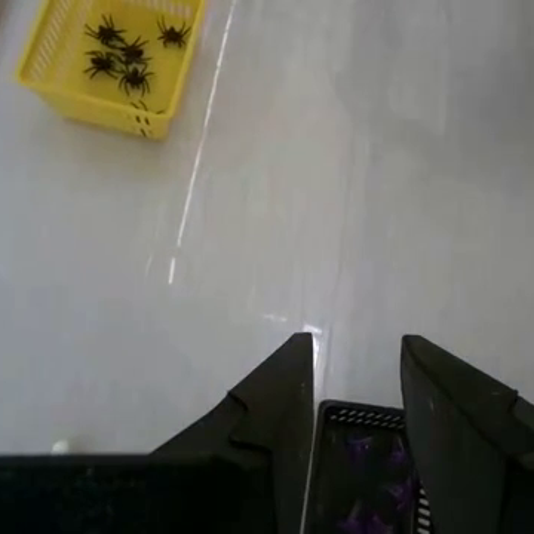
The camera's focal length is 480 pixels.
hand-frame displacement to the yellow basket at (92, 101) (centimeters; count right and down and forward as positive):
-17, -5, 27
